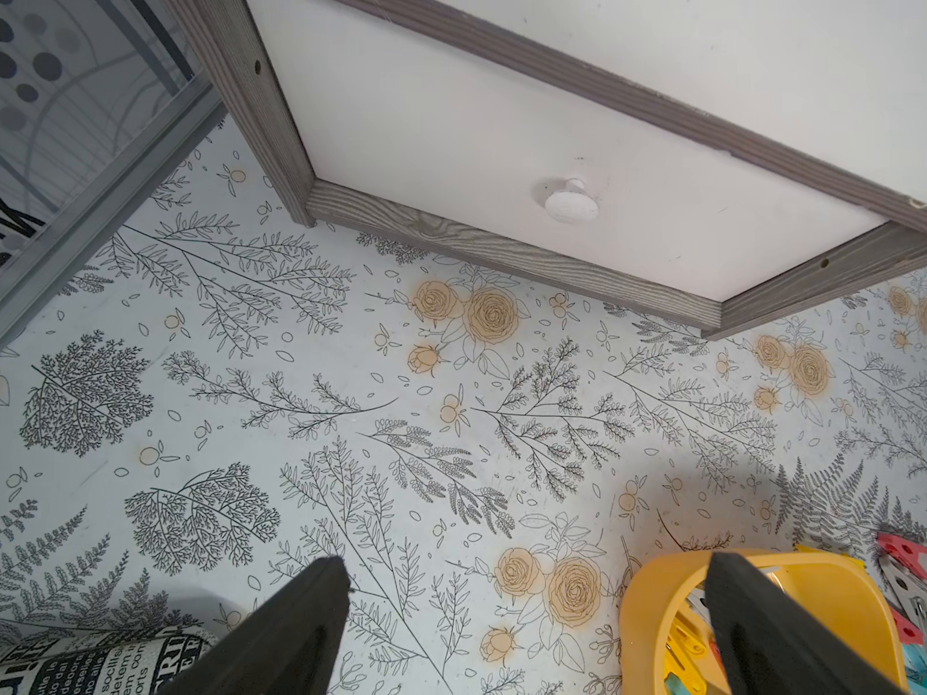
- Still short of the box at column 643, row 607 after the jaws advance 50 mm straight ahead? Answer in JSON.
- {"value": true}
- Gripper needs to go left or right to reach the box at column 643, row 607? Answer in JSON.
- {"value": "right"}
